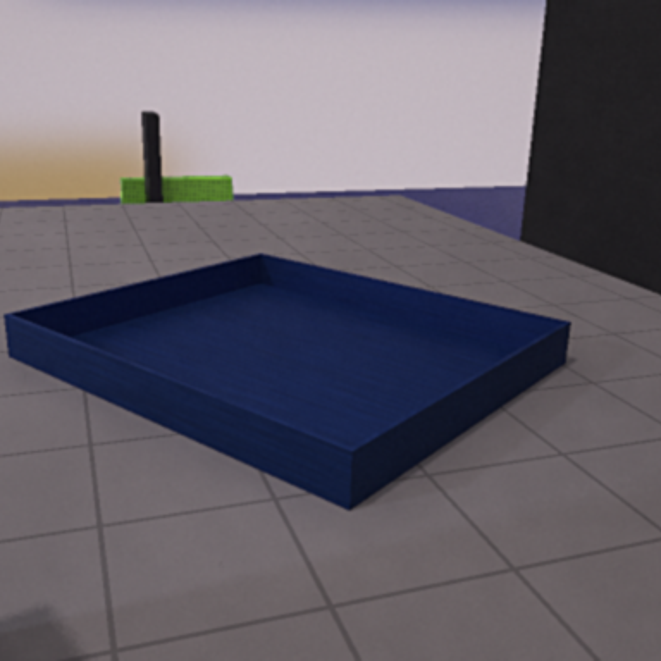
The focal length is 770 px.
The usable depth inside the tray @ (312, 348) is 1.5 cm.
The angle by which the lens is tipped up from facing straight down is 71°.
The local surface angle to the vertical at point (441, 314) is 0°.
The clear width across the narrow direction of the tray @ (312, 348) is 13.0 cm.
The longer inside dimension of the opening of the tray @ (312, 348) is 15.2 cm.
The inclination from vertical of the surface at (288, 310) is 90°.
